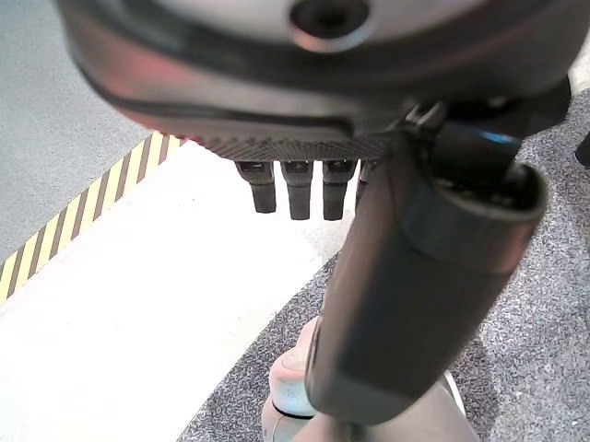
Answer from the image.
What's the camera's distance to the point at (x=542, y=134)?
The z-distance from the camera to the point at (x=542, y=134) is 51.5cm.
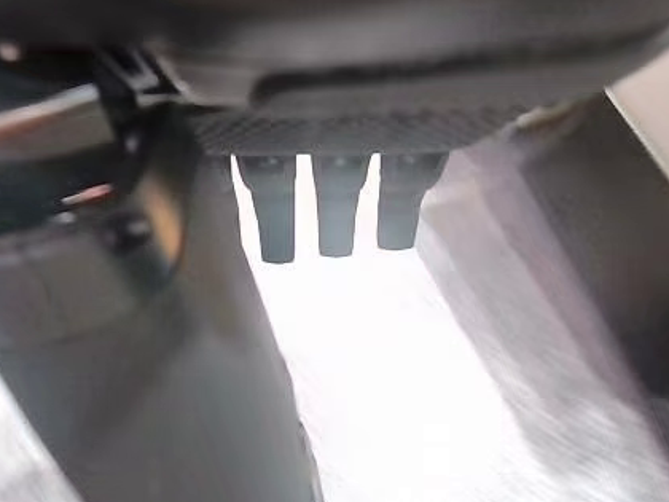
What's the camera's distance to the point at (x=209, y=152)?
The z-distance from the camera to the point at (x=209, y=152) is 6.8cm.
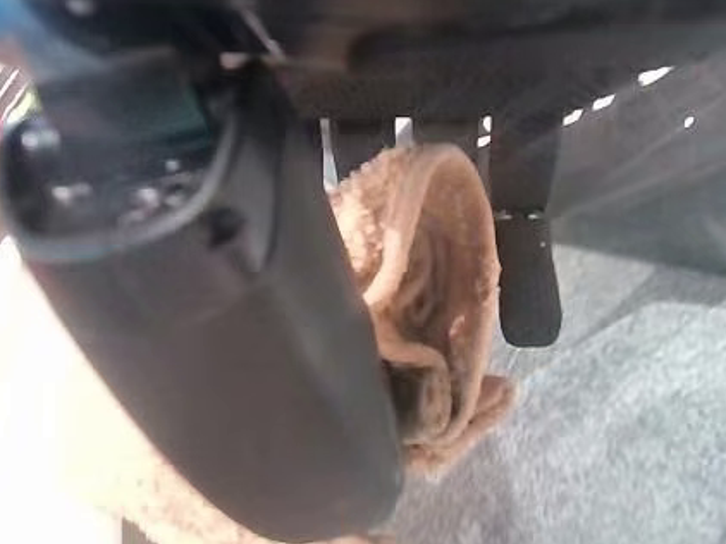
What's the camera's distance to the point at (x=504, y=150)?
The z-distance from the camera to the point at (x=504, y=150) is 10.6cm.
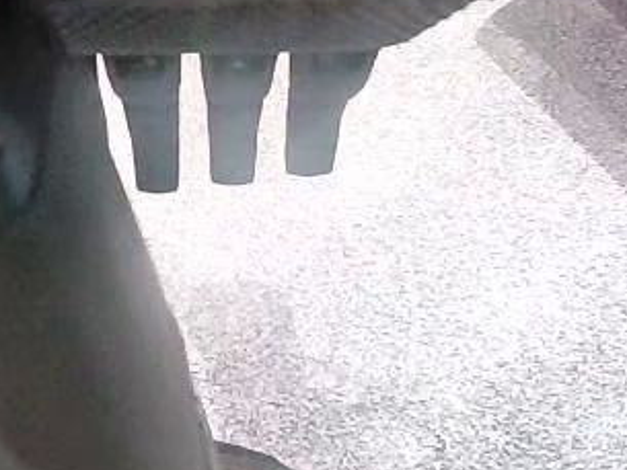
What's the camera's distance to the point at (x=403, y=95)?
The z-distance from the camera to the point at (x=403, y=95) is 68.8cm.
